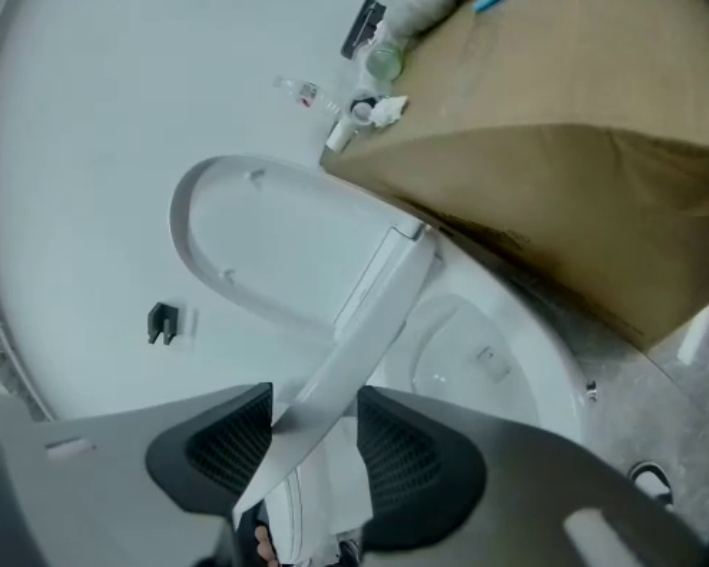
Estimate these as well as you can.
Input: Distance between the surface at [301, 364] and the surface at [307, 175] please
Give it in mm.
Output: ~929 millimetres.
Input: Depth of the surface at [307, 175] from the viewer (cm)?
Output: ~38.1 centimetres.
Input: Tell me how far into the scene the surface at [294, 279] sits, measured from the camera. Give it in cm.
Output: ~51.7 centimetres.
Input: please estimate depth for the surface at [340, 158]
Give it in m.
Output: ~0.423 metres.
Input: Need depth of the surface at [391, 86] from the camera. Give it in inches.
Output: ~11.3 inches.
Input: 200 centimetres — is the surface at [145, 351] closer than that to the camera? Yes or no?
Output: Yes.
